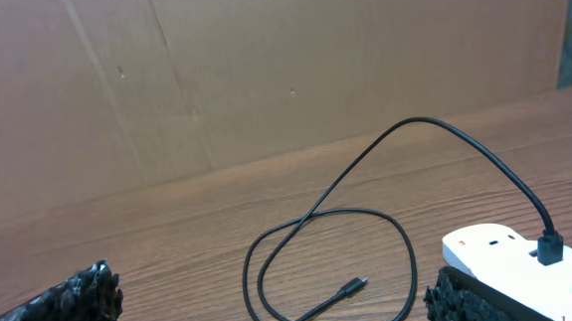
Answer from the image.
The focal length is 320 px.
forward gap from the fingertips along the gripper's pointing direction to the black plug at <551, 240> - 9.7 centimeters.
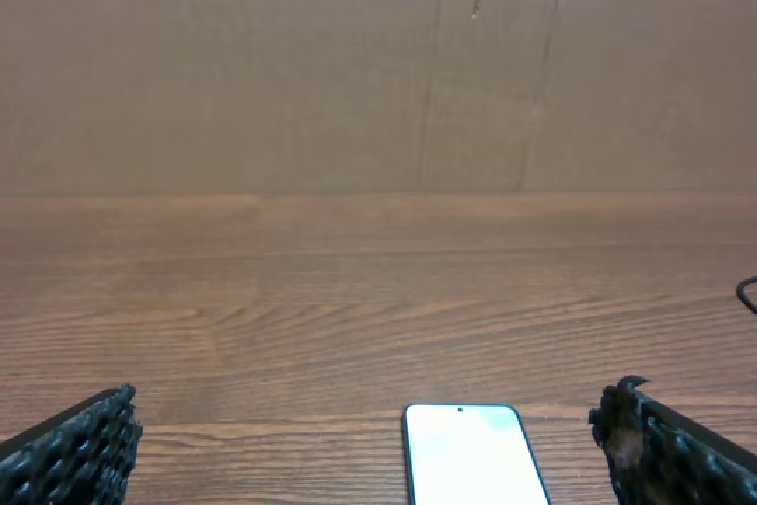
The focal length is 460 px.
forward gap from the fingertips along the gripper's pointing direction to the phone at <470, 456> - 11.9 centimeters.
